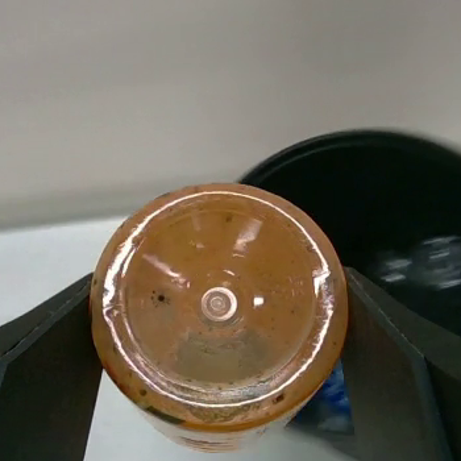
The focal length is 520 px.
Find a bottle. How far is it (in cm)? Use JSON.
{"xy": [219, 295], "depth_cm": 13.4}
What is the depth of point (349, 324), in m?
0.124
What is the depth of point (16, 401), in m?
0.085
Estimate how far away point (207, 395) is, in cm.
11.6
